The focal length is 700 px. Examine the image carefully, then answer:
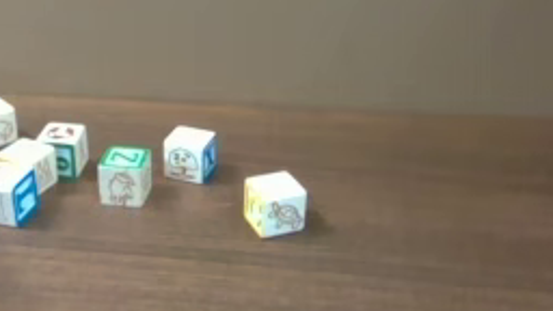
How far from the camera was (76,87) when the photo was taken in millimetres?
630

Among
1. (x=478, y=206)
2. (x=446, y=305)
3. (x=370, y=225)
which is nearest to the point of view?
(x=446, y=305)

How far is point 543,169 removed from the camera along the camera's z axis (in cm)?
55.9

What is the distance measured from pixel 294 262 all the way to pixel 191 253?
64 millimetres

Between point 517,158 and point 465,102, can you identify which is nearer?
point 517,158

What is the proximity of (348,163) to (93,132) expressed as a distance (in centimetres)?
20.8

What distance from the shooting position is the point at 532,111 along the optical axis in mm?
645

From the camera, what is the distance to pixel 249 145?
1.858 ft

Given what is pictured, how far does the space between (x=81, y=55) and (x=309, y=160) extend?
0.231m

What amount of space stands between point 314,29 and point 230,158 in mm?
144

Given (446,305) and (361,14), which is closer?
(446,305)

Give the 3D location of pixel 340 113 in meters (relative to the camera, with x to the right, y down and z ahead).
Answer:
(0.056, -0.038, 0.632)

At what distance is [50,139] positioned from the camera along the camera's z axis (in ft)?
1.609

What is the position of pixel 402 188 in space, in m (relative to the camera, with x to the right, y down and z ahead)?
(0.091, 0.024, 0.522)

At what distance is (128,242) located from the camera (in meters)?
0.438

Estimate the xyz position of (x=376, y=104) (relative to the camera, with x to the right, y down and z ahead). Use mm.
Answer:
(89, -46, 641)

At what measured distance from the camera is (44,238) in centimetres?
43.6

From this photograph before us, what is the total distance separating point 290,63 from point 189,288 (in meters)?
0.276

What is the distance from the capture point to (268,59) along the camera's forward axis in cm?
61.9

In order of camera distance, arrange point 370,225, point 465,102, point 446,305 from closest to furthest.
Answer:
point 446,305, point 370,225, point 465,102

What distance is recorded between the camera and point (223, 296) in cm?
40.0

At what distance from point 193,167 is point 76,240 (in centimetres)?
10.4

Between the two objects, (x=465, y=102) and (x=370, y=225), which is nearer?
(x=370, y=225)
